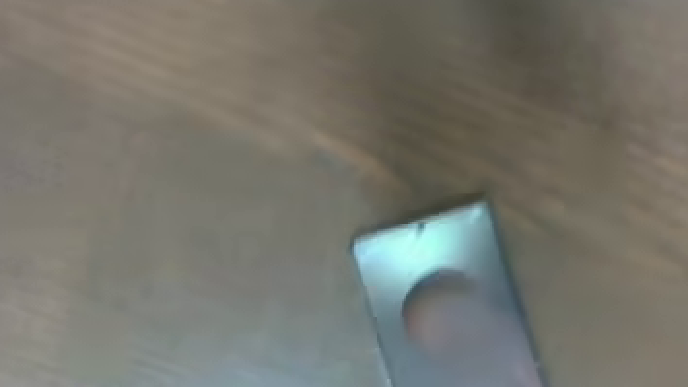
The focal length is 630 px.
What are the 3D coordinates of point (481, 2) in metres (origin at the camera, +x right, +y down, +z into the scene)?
(0.080, -0.110, 0.365)

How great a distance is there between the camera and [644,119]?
13.60 inches

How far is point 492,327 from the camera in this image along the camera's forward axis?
1.039ft

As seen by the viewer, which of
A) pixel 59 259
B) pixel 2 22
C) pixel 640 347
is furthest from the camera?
pixel 2 22

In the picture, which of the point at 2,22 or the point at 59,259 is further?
the point at 2,22

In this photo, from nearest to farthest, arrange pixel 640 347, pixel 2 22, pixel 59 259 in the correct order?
pixel 640 347 < pixel 59 259 < pixel 2 22

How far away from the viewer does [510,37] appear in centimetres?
36.0

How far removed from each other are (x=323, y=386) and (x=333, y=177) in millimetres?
109

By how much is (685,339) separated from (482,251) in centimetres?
12.4

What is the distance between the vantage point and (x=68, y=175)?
0.353 meters

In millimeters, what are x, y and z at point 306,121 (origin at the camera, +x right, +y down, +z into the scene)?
(-19, -39, 354)

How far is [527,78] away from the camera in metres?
0.354

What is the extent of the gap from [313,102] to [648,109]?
0.191 metres

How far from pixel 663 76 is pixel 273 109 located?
22.5 cm

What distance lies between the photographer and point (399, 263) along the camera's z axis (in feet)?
1.071

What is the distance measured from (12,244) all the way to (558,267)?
0.283 m

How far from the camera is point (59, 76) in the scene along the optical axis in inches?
14.35

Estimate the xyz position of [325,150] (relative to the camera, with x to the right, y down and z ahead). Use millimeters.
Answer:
(-9, -23, 350)

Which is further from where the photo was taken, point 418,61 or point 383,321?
point 418,61

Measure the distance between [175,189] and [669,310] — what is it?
274 mm

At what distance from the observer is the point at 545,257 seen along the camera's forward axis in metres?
0.332

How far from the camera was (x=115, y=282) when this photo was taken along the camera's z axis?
340 mm
